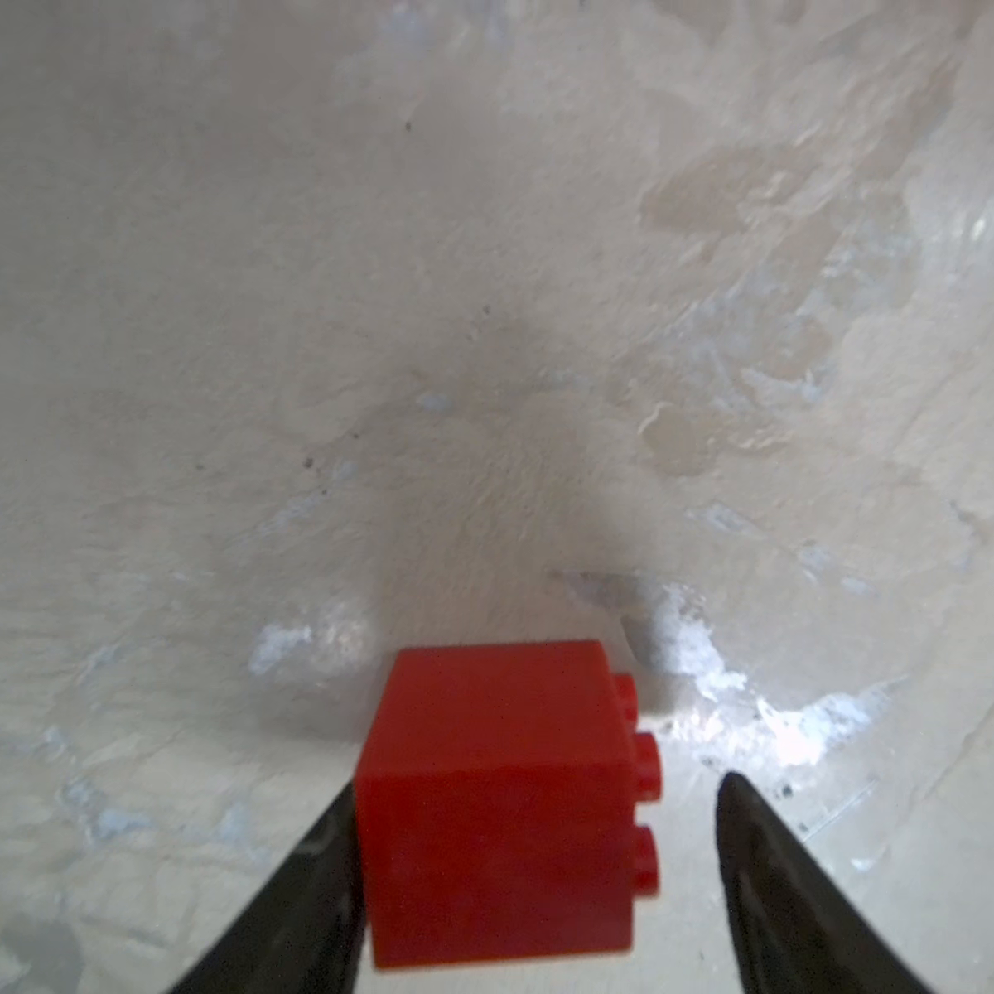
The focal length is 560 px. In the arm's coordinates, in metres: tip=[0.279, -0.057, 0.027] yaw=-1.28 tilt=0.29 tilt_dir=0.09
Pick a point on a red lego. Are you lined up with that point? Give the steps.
Red lego: at (507, 768)
Going straight down, the gripper lands at: (541, 801)
Error right in the picture: about -0.006 m
Error up in the picture: about 0.018 m
Picture right, in the arm's axes = (cos(yaw), sin(yaw)) = (cos(-1.28), sin(-1.28)) = (0.287, -0.958)
Picture up, in the arm's axes = (-sin(yaw), cos(yaw)) = (0.958, 0.287)
Move = error right * picture right + error up * picture up = -0.006 * (0.287, -0.958) + 0.018 * (0.958, 0.287) = (0.016, 0.011) m
Goal = tip + move = (0.279, -0.057) + (0.016, 0.011) = (0.295, -0.046) m
Distance to move = sqrt(0.016^2 + 0.011^2) = 0.019 m
Lined up (within 0.02 m)? 0.019 < 0.02, so yes
